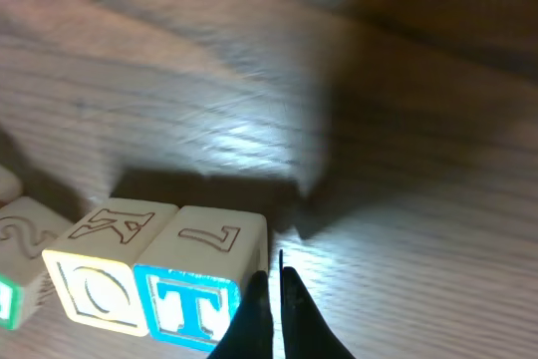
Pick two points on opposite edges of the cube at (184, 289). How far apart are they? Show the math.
True size: about 4.6 cm
Edges: (154, 337), (237, 211)
Size in pixels = sqrt((237 - 154)^2 + (337 - 211)^2) = 151 px
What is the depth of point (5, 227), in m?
0.113
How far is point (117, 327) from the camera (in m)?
0.101
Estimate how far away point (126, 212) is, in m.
0.106
